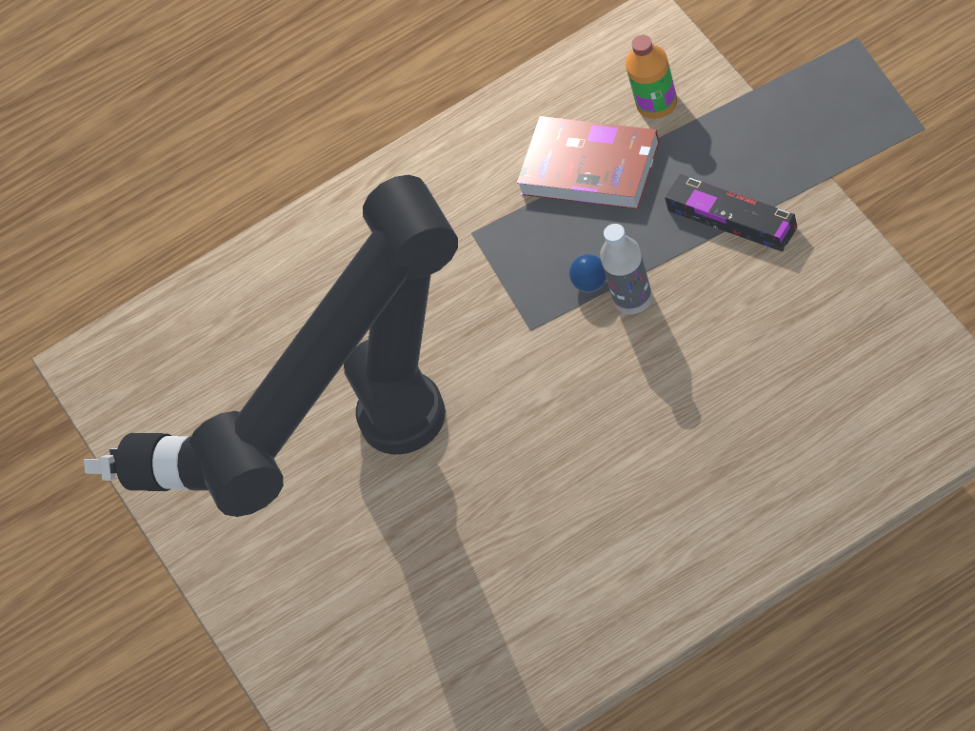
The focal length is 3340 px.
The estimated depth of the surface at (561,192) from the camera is 5.02 meters.
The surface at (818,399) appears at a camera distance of 4.74 meters.
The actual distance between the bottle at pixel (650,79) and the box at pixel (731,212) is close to 0.25 meters.
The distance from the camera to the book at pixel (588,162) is 5.02 meters.
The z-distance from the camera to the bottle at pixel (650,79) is 5.00 meters.
